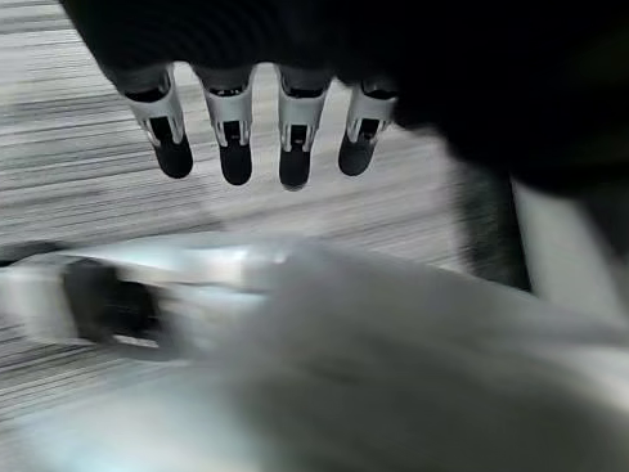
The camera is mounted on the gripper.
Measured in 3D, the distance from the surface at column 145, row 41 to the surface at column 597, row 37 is 8.8 cm.
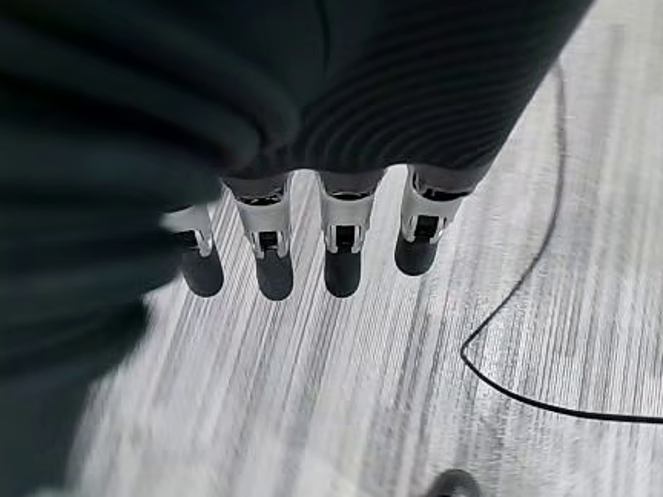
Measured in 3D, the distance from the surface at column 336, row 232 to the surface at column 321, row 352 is 48.2 cm.
